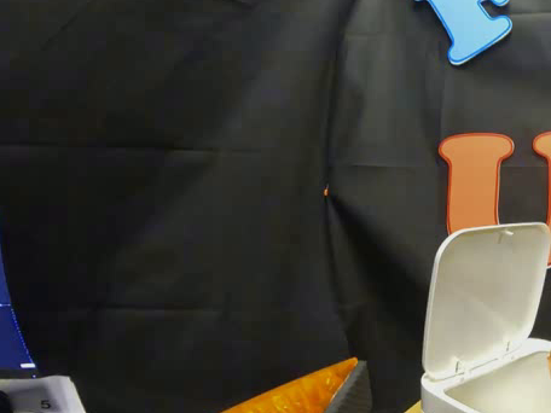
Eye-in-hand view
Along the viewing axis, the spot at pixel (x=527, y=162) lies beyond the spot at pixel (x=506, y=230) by 24 cm.
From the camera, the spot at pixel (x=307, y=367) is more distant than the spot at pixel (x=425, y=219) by 11 cm.
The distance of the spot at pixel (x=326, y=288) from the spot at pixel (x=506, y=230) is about 58 cm.
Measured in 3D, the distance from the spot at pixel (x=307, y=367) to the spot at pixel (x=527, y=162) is 69 cm.
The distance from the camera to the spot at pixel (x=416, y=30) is 77 cm.
